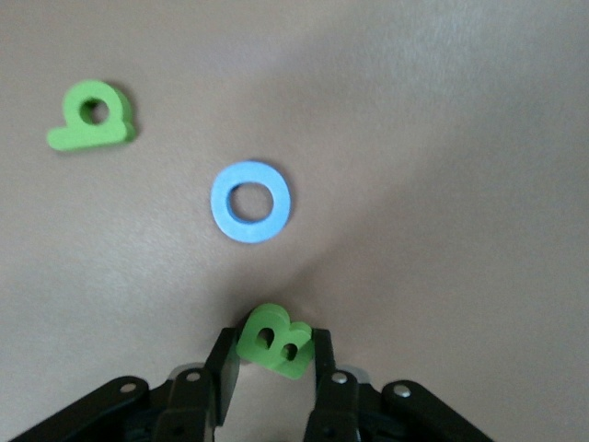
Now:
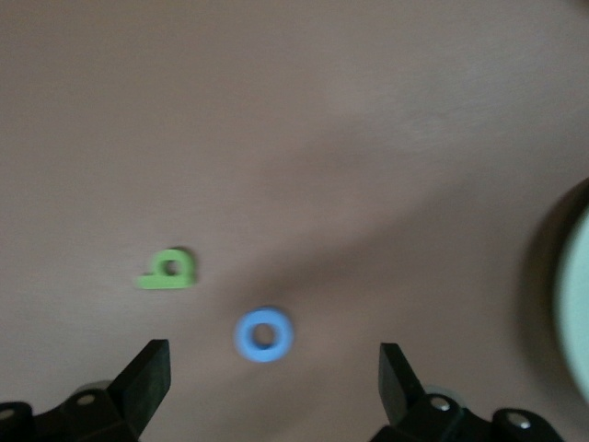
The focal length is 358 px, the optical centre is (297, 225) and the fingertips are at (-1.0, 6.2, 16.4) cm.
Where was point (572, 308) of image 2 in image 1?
out of view
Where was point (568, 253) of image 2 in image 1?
out of view
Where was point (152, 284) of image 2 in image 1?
[68, 142]
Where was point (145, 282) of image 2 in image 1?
[57, 138]
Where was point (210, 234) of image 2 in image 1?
[147, 50]
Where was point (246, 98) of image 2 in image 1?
out of view
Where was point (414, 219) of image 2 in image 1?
out of view
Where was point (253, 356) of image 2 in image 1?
[234, 233]
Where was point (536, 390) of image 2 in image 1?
out of view
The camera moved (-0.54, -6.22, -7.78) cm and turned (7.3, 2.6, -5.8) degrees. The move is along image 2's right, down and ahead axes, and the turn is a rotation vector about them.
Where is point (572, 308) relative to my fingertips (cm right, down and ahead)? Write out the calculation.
In image 1: out of view, so can't triangulate
Depth ~ 22.7 cm
Right of the camera ~ 17.7 cm
Down from the camera ~ 5.4 cm
Offset = (right, down, depth) - fingertips = (17.7, 5.4, 22.7) - (-1.0, 6.2, 16.4) = (18.7, -0.8, 6.3) cm
Would closing now pinch that exact spot? no
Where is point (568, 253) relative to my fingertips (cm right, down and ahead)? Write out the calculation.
In image 1: out of view, so can't triangulate
Depth ~ 22.5 cm
Right of the camera ~ 17.2 cm
Down from the camera ~ 1.8 cm
Offset = (right, down, depth) - fingertips = (17.2, 1.8, 22.5) - (-1.0, 6.2, 16.4) = (18.2, -4.4, 6.1) cm
Would closing now pinch that exact spot? no
